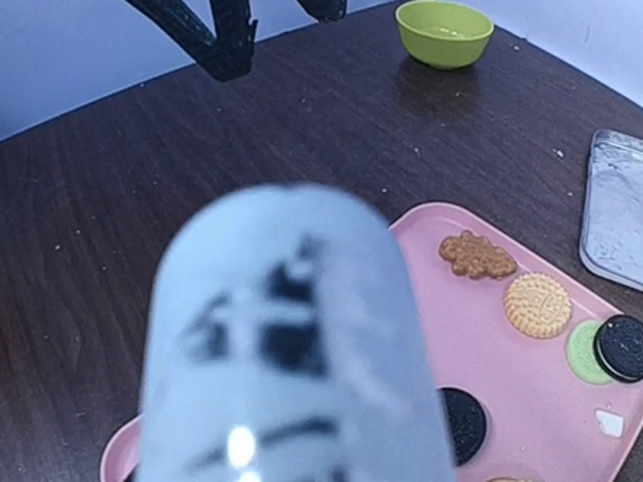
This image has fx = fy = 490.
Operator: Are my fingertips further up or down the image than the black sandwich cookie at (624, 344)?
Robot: down
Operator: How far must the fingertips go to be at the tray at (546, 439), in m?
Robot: 0.224 m
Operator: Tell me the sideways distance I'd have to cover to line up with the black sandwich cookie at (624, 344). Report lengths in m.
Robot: 0.217 m to the right
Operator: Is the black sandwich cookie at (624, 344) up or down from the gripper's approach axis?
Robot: down
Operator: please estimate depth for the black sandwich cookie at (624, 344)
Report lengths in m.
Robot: 0.238 m
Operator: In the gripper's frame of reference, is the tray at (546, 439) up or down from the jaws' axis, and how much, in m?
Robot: 0.135 m down
